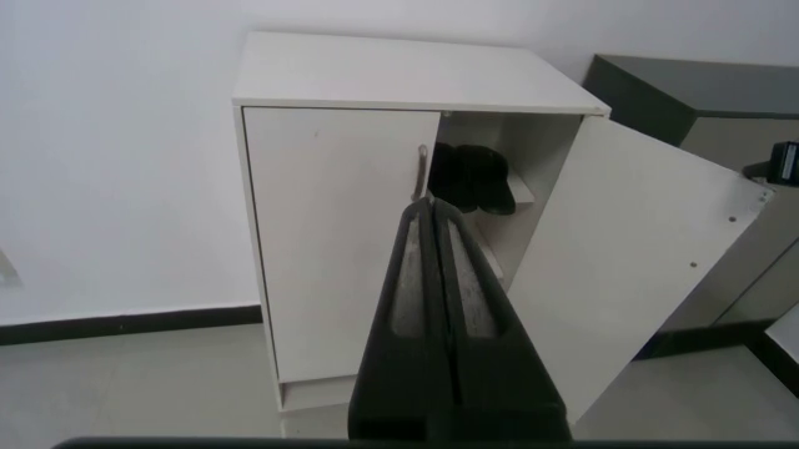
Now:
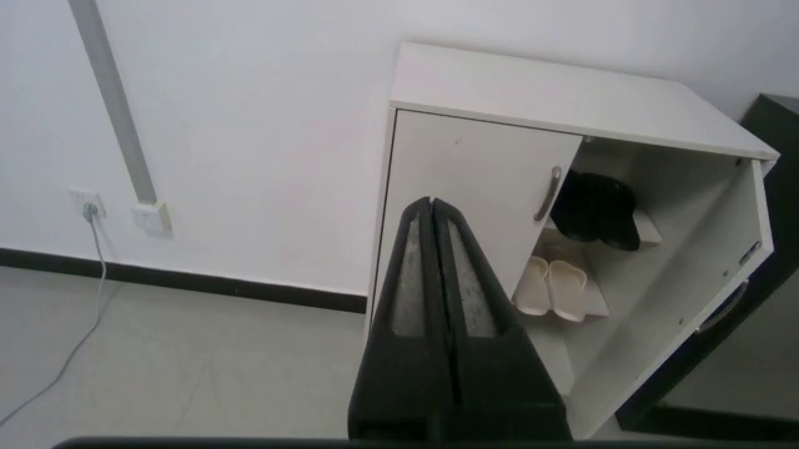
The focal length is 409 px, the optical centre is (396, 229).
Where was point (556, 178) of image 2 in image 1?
[423, 156]
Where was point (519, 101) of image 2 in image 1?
[374, 83]
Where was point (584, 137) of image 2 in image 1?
[442, 113]
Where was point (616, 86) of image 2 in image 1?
[469, 59]
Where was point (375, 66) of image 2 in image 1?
[225, 61]
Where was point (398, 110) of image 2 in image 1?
[244, 107]
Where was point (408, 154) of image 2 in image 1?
[266, 152]
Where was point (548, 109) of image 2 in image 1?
[403, 88]
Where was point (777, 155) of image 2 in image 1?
[609, 109]
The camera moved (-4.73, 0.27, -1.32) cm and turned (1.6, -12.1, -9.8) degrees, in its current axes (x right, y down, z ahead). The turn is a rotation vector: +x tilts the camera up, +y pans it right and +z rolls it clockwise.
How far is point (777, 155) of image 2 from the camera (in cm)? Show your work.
In image 1: (609, 109)
Lens distortion: too large to triangulate
Estimated depth ≈ 48.8 cm
